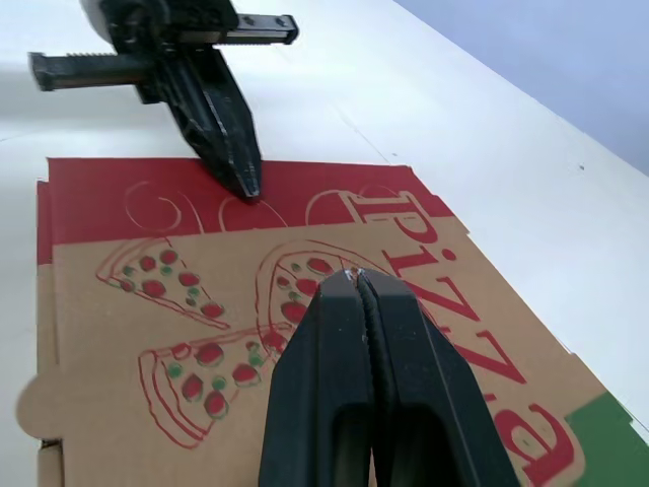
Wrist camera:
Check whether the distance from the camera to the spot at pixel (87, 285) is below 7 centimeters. no
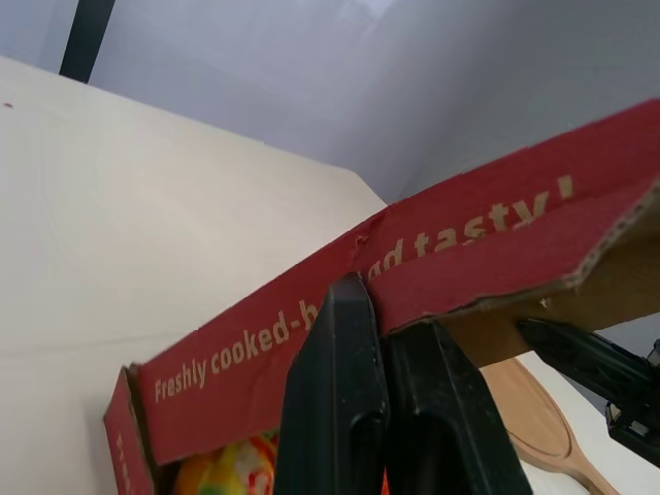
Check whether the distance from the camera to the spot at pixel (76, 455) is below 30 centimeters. yes
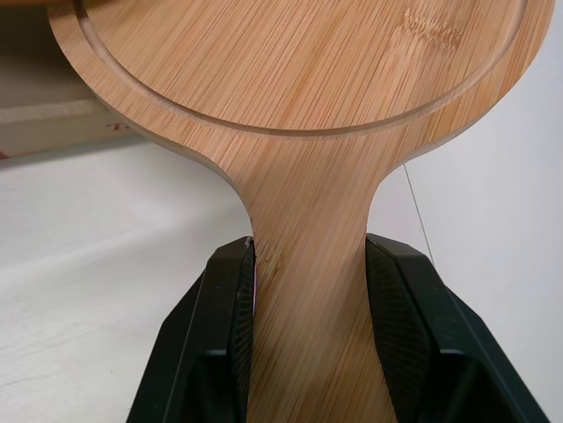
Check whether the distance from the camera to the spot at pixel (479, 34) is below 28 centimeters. yes
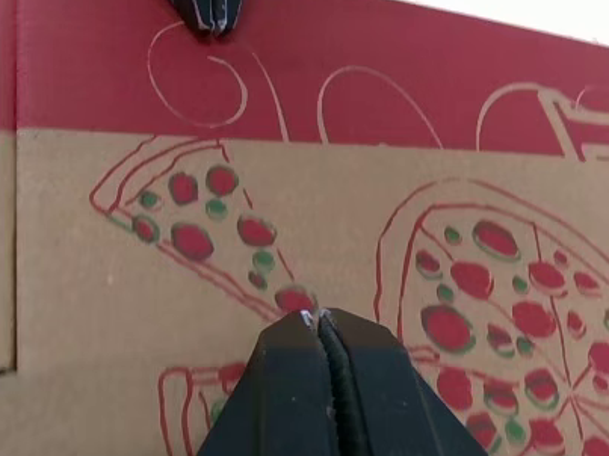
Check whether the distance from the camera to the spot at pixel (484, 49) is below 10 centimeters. no
